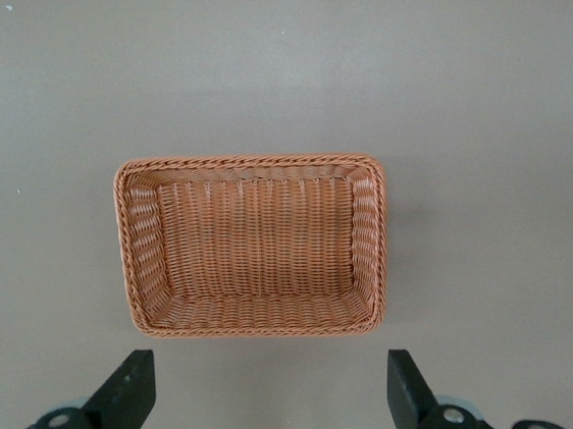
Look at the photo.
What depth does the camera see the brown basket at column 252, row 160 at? ~48.1 cm
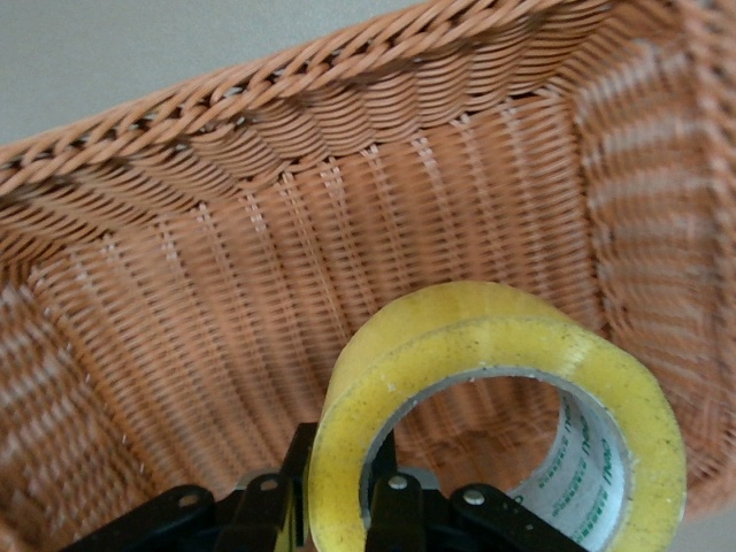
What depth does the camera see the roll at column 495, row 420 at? ~25.1 cm
